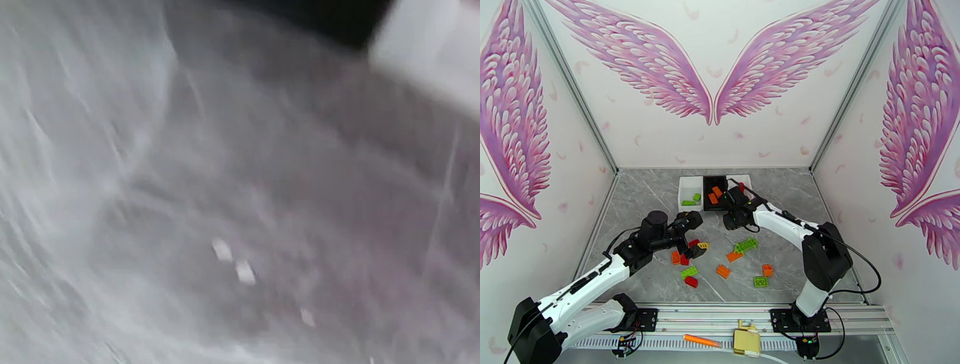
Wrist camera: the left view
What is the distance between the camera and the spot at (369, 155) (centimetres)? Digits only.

16.1

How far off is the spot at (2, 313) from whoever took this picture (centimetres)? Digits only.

15.6

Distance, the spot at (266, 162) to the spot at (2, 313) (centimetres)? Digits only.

9.9

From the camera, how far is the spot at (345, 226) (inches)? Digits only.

6.3

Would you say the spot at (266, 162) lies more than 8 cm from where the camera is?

Yes

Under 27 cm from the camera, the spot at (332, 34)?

Yes

